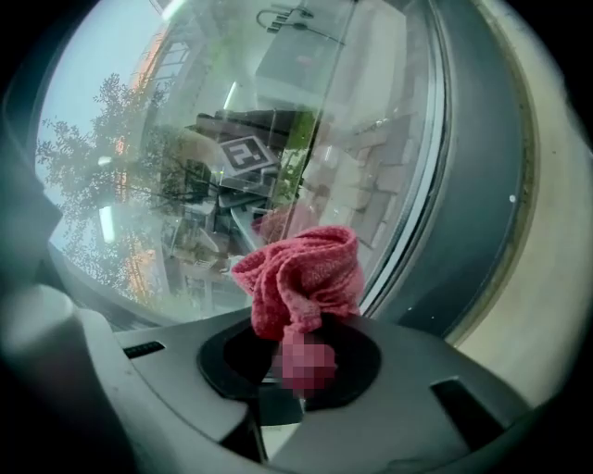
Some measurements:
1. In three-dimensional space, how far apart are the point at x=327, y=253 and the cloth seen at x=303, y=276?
approx 2.0 centimetres
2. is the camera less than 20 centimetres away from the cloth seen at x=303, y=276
Yes
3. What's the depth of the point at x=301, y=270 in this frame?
8.2 centimetres or so.
